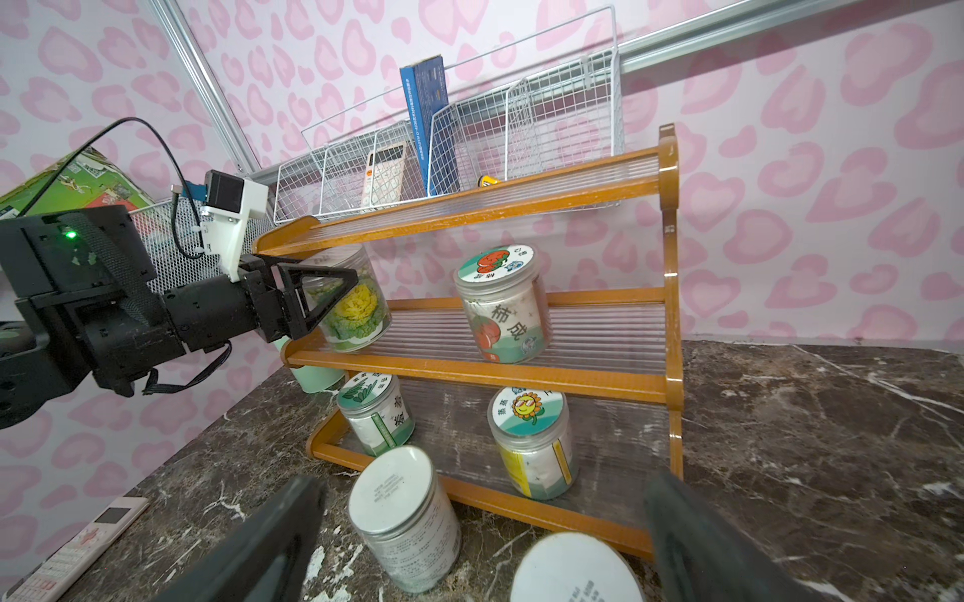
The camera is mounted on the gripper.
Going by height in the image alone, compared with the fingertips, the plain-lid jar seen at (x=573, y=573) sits lower.
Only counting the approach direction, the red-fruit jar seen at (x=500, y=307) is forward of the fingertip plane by 0.209 m.
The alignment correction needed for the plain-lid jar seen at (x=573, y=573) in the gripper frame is 0.063 m right and 0.165 m down.
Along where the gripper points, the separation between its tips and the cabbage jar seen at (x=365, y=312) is 0.282 m.
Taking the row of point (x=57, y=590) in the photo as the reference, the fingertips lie above it.
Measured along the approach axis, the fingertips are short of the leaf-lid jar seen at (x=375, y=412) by 0.273 m.
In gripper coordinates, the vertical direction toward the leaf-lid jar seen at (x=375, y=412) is down.
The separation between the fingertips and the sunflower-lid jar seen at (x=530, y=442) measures 0.245 m.
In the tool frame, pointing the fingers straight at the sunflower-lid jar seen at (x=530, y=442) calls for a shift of 0.048 m right and 0.169 m down.
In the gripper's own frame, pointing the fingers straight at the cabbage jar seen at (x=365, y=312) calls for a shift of 0.134 m left and 0.097 m down.
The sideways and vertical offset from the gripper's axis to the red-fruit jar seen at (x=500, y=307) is 0.018 m right and 0.052 m down.
